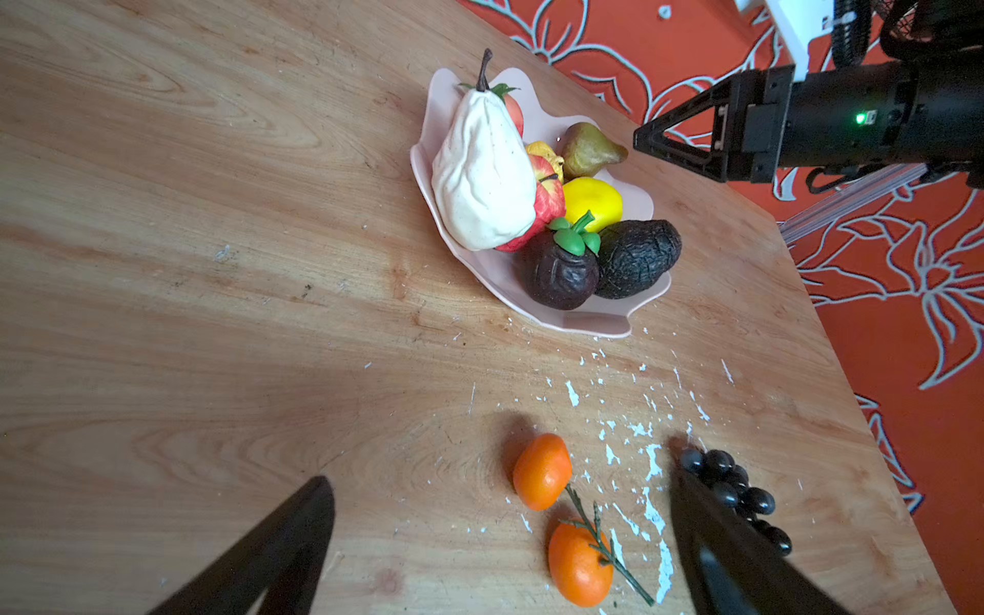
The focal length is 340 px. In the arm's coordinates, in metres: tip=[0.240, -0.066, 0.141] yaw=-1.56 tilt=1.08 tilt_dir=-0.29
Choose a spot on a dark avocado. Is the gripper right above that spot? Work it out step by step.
Dark avocado: pixel (640, 244)
Going straight down, the gripper lands at: (385, 503)
Gap right in the picture ≈ 0.147 m
Gap up in the picture ≈ 0.162 m
Picture right, in the arm's axes = (cos(yaw), sin(yaw)) = (cos(-1.56), sin(-1.56)) = (0.011, -1.000)
Picture up, in the arm's axes = (-sin(yaw), cos(yaw)) = (1.000, 0.011)
Move = gap right × picture right + gap up × picture up = 0.147 × (0.011, -1.000) + 0.162 × (1.000, 0.011) = (0.164, -0.145) m
New position = tip + move = (0.240, -0.066) + (0.164, -0.145) = (0.404, -0.211) m
Distance to move = √(0.164² + (-0.145)²) = 0.219 m
Lined up (within 0.02 m)? 0.219 ≥ 0.02, so no
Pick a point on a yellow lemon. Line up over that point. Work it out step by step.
Yellow lemon: pixel (589, 193)
Going straight down, the gripper lands at: (385, 503)
Gap right in the picture ≈ 0.126 m
Gap up in the picture ≈ 0.224 m
Picture right, in the arm's axes = (cos(yaw), sin(yaw)) = (cos(-1.56), sin(-1.56)) = (0.011, -1.000)
Picture up, in the arm's axes = (-sin(yaw), cos(yaw)) = (1.000, 0.011)
Move = gap right × picture right + gap up × picture up = 0.126 × (0.011, -1.000) + 0.224 × (1.000, 0.011) = (0.225, -0.124) m
New position = tip + move = (0.240, -0.066) + (0.225, -0.124) = (0.465, -0.190) m
Distance to move = √(0.225² + (-0.124)²) = 0.257 m
Lined up already (within 0.02 m)? 0.257 ≥ 0.02, so no
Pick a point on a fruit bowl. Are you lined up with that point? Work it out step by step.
Fruit bowl: pixel (599, 316)
Going straight down, the gripper lands at: (385, 503)
Gap right in the picture ≈ 0.137 m
Gap up in the picture ≈ 0.122 m
Picture right, in the arm's axes = (cos(yaw), sin(yaw)) = (cos(-1.56), sin(-1.56)) = (0.011, -1.000)
Picture up, in the arm's axes = (-sin(yaw), cos(yaw)) = (1.000, 0.011)
Move = gap right × picture right + gap up × picture up = 0.137 × (0.011, -1.000) + 0.122 × (1.000, 0.011) = (0.124, -0.136) m
New position = tip + move = (0.240, -0.066) + (0.124, -0.136) = (0.364, -0.202) m
Distance to move = √(0.124² + (-0.136)²) = 0.184 m
Lined up (within 0.02 m)? 0.184 ≥ 0.02, so no
